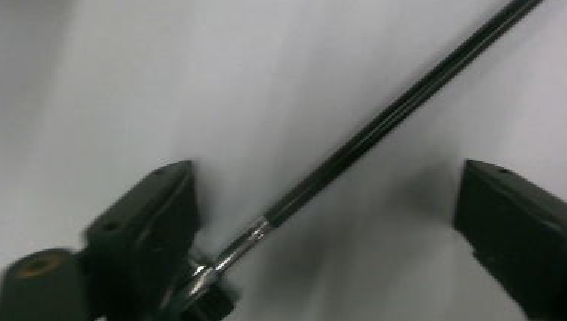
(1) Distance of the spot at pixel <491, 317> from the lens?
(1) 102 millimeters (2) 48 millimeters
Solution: 1
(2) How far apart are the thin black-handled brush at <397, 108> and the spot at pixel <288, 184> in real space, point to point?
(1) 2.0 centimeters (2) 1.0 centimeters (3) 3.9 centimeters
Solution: 3
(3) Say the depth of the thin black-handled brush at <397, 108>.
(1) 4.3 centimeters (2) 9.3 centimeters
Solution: 2
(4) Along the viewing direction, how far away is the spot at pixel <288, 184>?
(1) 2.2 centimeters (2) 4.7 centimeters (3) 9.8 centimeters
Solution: 3
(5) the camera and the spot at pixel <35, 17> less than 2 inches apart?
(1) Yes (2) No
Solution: 2
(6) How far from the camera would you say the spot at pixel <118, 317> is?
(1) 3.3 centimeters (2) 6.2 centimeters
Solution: 2
